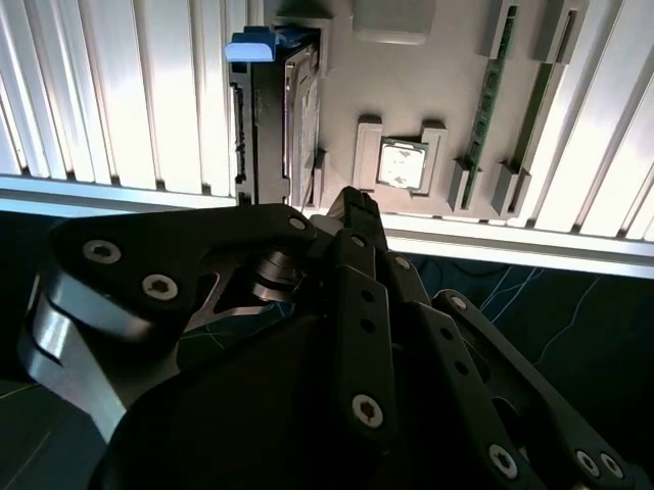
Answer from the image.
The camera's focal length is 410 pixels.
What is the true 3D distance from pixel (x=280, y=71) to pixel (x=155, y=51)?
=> 19.4 centimeters.
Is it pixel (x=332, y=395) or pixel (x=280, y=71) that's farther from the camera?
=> Pixel (x=280, y=71).
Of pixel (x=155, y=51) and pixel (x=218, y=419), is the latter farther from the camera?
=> No.
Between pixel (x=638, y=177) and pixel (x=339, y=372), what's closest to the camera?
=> Pixel (x=339, y=372).
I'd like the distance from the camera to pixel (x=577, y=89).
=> 28.9 centimeters.
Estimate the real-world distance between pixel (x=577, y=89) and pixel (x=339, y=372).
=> 31.2 centimeters.
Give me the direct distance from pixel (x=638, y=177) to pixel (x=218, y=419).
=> 37.7 centimeters.
